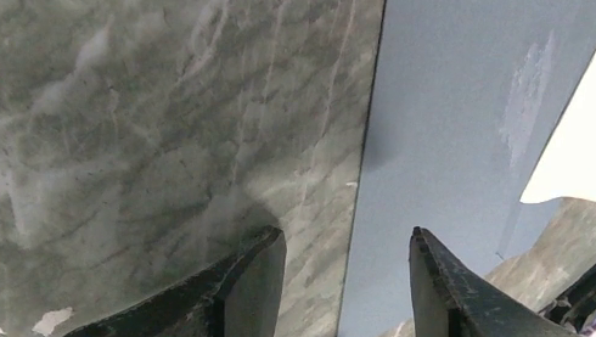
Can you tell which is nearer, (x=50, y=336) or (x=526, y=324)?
(x=526, y=324)

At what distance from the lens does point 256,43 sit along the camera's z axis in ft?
0.38

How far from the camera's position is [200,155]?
12.3 centimetres

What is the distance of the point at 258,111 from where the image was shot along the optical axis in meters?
0.12

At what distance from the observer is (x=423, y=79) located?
0.15m

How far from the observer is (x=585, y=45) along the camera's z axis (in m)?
0.19

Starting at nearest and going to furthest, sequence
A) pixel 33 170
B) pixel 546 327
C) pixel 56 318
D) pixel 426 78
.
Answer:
1. pixel 546 327
2. pixel 33 170
3. pixel 56 318
4. pixel 426 78

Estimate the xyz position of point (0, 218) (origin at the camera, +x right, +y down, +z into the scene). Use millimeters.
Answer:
(-56, 9, 106)

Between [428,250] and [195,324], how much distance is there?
58 mm

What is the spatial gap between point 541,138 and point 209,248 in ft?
0.49

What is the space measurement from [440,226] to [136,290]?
0.12 meters

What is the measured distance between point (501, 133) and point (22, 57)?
6.30 inches

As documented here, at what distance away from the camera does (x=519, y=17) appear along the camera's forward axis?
0.526ft

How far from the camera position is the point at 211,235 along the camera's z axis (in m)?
0.14

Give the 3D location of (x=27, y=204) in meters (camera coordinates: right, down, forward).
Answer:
(-0.051, 0.007, 0.108)

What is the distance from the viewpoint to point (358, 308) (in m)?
0.21

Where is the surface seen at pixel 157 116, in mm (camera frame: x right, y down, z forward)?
(-28, -11, 112)

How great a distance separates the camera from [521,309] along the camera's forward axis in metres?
0.09

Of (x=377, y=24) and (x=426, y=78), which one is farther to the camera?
(x=426, y=78)

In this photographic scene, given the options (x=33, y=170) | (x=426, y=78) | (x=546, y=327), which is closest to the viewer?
(x=546, y=327)

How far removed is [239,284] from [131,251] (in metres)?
0.03

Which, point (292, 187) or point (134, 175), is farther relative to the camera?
point (292, 187)

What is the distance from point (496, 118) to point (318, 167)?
79 mm
